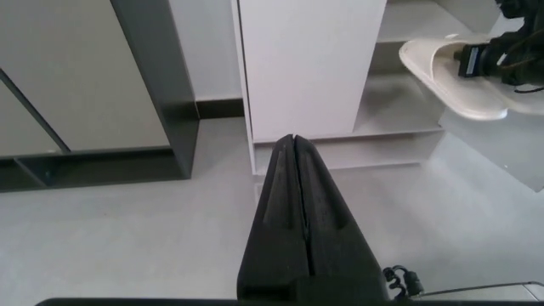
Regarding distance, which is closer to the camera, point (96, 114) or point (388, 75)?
point (96, 114)

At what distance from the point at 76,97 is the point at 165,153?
25.6cm

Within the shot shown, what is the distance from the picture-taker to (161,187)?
0.704 metres

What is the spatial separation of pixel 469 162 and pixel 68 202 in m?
1.039

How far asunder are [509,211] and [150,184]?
34.65 inches

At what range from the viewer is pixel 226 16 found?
25.87 inches

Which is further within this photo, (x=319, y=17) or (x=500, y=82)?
(x=319, y=17)

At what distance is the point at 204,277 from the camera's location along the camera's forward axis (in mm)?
566

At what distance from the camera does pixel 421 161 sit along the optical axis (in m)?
0.736

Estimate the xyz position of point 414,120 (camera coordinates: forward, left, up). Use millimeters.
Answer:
(654, -343, 91)

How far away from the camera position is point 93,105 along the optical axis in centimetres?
52.1

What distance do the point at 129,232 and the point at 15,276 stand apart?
9.02 inches

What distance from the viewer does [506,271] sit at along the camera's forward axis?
0.566 m

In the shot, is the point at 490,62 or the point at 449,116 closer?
the point at 490,62

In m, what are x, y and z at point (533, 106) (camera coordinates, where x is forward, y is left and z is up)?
(0.324, -0.314, 0.062)

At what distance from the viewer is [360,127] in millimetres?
644

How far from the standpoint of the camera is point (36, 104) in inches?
20.11

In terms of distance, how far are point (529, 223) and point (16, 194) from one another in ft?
4.082

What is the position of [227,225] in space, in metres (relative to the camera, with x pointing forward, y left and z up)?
(0.639, 0.098, -0.155)

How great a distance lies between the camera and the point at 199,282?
559 mm

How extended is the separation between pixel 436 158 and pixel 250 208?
1.693 ft

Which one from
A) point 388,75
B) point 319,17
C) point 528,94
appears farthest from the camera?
point 388,75

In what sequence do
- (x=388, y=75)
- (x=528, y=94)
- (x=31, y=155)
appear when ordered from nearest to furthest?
(x=528, y=94) < (x=31, y=155) < (x=388, y=75)
